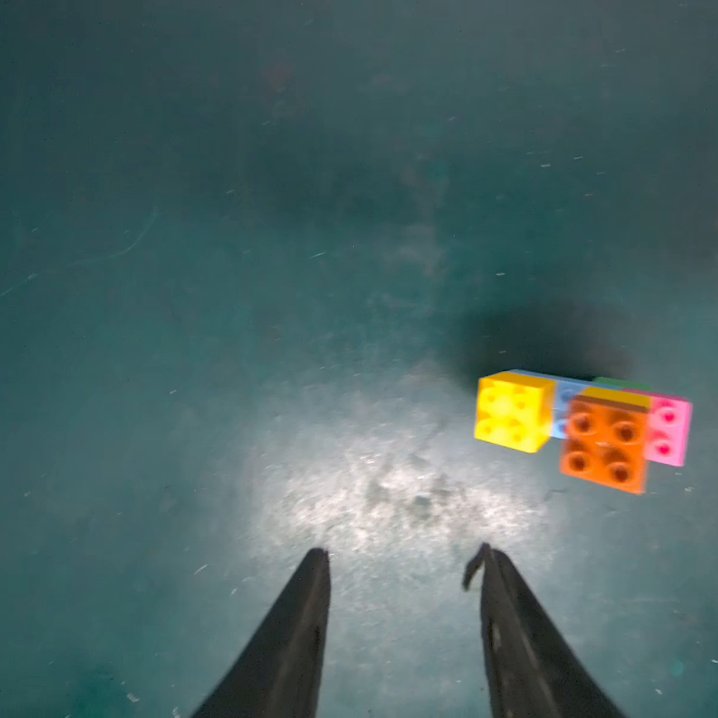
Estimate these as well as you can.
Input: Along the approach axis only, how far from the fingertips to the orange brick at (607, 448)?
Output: 73 mm
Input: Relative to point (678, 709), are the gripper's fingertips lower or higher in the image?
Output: higher
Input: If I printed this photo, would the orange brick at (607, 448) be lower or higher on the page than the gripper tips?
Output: higher
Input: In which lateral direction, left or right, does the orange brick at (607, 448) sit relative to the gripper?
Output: right
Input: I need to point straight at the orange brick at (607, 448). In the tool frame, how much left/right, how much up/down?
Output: 86 mm to the right, 24 mm down
